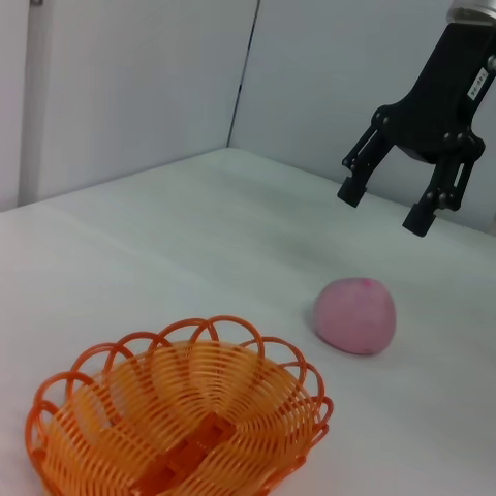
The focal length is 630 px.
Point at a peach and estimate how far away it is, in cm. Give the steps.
Pixel: (353, 315)
Edges: (310, 316), (396, 316)
Size in pixels = 396 − 310 = 86 px
Physical size ≈ 6.5 cm
Distance from the camera = focal length × physical size ÷ size in pixels = 630 × 6.5 ÷ 86 = 47.6 cm
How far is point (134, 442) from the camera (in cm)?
32.0
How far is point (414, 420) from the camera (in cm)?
41.9
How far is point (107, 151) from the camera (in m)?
0.678
